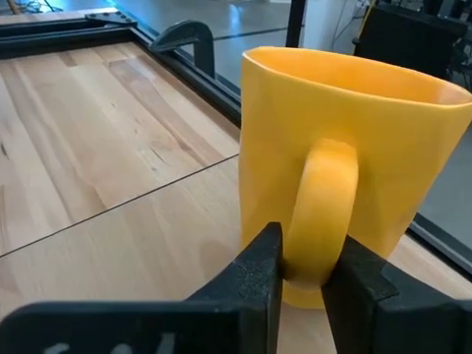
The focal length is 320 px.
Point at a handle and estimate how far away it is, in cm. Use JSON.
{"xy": [315, 236], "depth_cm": 7.9}
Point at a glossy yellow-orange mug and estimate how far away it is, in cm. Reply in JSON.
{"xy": [356, 122], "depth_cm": 9.1}
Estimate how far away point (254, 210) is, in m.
0.122
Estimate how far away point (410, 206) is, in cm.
11.3
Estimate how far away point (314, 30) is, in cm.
250.8
